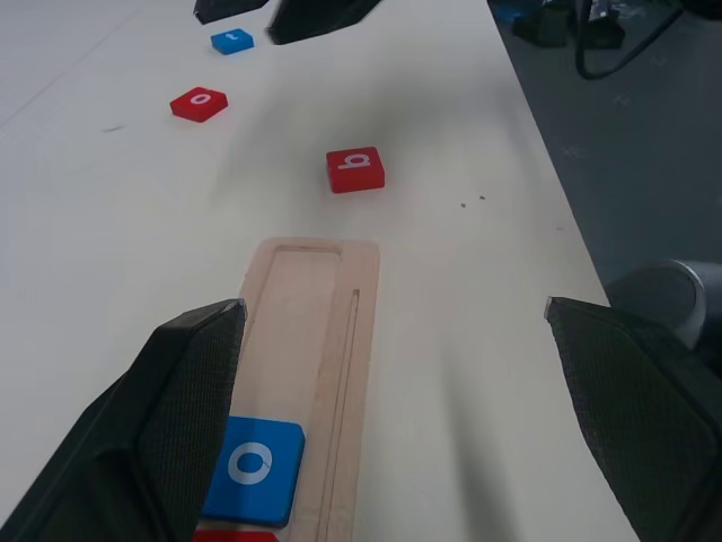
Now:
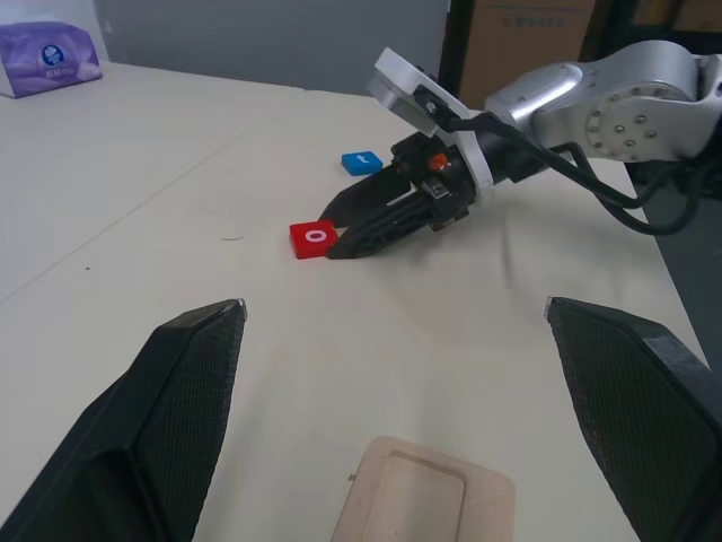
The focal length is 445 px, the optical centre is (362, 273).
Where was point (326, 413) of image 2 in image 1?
[224, 234]
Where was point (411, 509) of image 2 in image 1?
[303, 279]
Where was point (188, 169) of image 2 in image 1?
[56, 84]
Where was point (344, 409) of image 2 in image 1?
[239, 228]
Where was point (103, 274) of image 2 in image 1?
out of view
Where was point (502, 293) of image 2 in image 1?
[371, 122]
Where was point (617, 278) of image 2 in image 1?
[473, 93]
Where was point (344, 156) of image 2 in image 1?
[213, 37]
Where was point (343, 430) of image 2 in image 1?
[240, 242]
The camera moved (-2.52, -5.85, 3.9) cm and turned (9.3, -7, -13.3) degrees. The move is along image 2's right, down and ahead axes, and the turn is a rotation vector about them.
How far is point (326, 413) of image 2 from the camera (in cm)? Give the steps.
Match in image 1: (224, 234)
Lens distortion: small
Without the rotation = (224, 234) rotated by (-9.3, 7, 13.3) degrees = (286, 282)
Disparity in y = 282 − 413 = -131 px
Pixels from centre = 282 − 273 = 9 px
Depth = (focal length × move down − pixels from centre × move ahead) ÷ disparity = (445 × (-5.85) − 9 × 3.9) ÷ (-131) = (-2603.25 − 35.1) ÷ (-131) = -2638.35 ÷ (-131) = 20.1 cm
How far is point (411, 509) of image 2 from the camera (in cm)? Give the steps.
Match in image 1: (303, 279)
Lens distortion: small
Without the rotation = (303, 279) rotated by (-9.3, 7, 13.3) degrees = (349, 343)
Disparity in y = 343 − 509 = -166 px
Pixels from centre = 343 − 273 = 70 px
Depth = (focal length × move down − pixels from centre × move ahead) ÷ disparity = (445 × (-5.85) − 70 × 3.9) ÷ (-166) = (-2603.25 − 273) ÷ (-166) = -2876.25 ÷ (-166) = 17.3 cm
